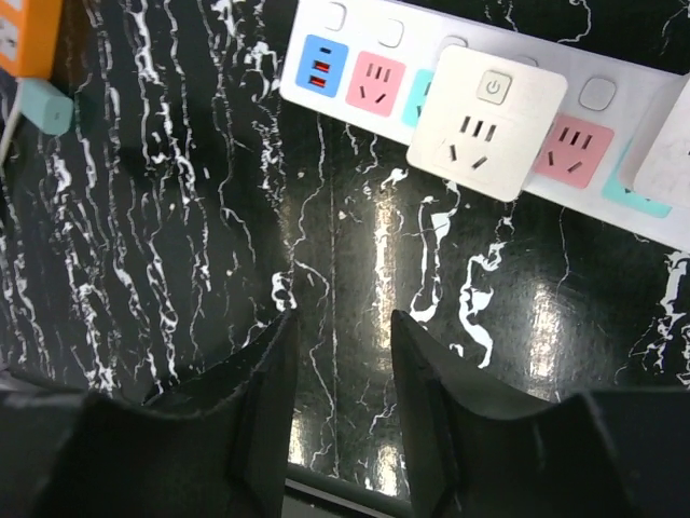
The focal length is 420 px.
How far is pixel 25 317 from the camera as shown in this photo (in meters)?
0.59

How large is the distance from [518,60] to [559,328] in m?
0.17

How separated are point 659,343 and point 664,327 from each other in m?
0.01

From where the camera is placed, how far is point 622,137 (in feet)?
0.73

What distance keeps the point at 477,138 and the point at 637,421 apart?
0.608ft

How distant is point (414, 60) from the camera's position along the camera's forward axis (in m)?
0.26

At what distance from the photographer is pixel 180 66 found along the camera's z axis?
1.229 feet

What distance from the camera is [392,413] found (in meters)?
0.36

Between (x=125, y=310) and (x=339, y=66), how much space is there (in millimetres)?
379

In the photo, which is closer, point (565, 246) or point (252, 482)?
point (252, 482)

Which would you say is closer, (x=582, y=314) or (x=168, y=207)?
(x=582, y=314)

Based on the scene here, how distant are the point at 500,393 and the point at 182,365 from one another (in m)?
0.46

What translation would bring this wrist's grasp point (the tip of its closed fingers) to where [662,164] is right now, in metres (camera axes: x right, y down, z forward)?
(0.132, -0.060, 0.024)

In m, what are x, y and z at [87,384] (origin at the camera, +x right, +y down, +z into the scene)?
(-0.353, 0.163, 0.564)

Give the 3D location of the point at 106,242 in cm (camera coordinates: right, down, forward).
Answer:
(-27.6, -2.4, 47.6)

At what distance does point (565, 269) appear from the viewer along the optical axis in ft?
0.91

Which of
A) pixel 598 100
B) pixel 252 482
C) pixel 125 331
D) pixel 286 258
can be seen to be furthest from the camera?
pixel 125 331

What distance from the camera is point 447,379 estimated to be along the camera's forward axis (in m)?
0.09

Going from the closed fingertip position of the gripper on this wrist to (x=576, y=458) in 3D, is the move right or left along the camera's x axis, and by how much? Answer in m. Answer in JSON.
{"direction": "right", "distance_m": 0.020}

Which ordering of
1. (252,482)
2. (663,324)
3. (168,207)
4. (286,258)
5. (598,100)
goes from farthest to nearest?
(168,207)
(286,258)
(663,324)
(598,100)
(252,482)

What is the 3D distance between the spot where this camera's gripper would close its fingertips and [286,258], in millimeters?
231

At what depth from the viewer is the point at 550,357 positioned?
29.5 centimetres

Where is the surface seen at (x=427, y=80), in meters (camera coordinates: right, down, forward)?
(0.048, -0.113, 0.259)

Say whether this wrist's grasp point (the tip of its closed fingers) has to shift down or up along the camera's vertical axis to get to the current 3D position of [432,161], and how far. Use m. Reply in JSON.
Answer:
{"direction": "up", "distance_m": 0.071}

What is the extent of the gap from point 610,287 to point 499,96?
0.16 m

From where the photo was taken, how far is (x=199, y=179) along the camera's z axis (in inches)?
15.56

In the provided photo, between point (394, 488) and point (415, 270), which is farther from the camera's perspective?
point (394, 488)
